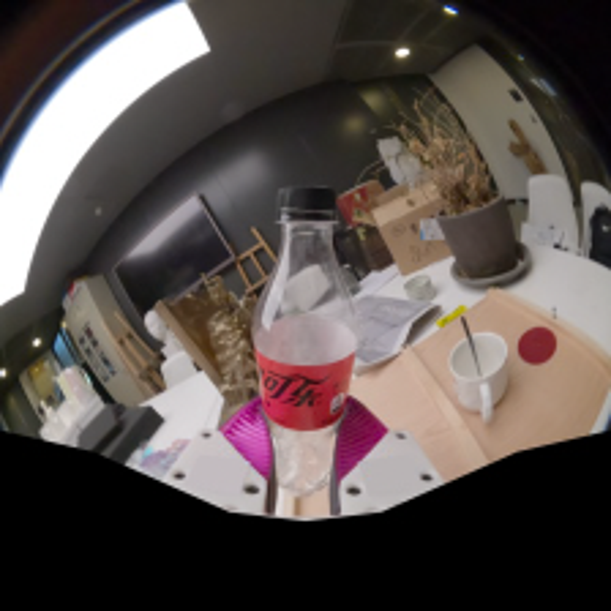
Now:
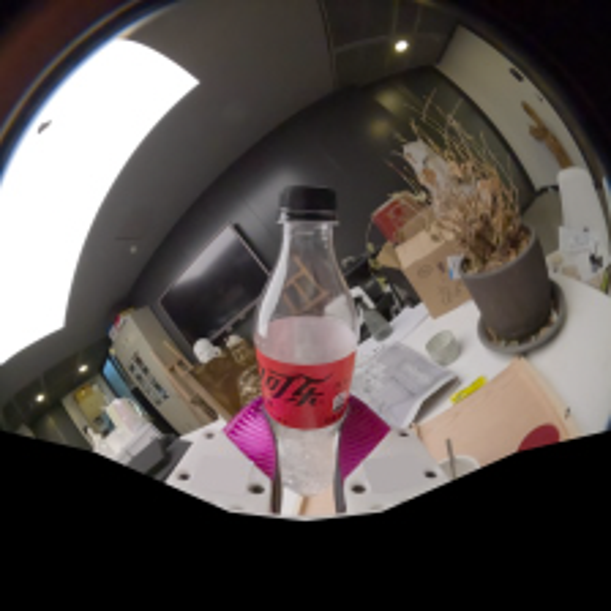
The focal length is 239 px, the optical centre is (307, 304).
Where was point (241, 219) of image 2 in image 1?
[207, 191]
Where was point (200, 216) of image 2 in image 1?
[167, 185]
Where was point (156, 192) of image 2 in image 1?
[133, 153]
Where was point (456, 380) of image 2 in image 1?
[439, 309]
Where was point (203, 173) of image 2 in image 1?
[180, 141]
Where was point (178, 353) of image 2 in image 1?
[128, 325]
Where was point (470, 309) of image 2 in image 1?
[439, 266]
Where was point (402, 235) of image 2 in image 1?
[375, 203]
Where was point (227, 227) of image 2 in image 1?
[193, 197]
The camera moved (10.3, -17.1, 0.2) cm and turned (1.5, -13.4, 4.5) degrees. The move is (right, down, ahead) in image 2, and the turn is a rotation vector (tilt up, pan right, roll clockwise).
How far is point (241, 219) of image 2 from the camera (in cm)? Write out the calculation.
Match in image 1: (207, 191)
Lens distortion: too large to triangulate
Estimated depth ~ 249.2 cm
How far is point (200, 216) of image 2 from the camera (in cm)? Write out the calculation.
Match in image 1: (167, 185)
Lens distortion: too large to triangulate
Estimated depth ~ 255.8 cm
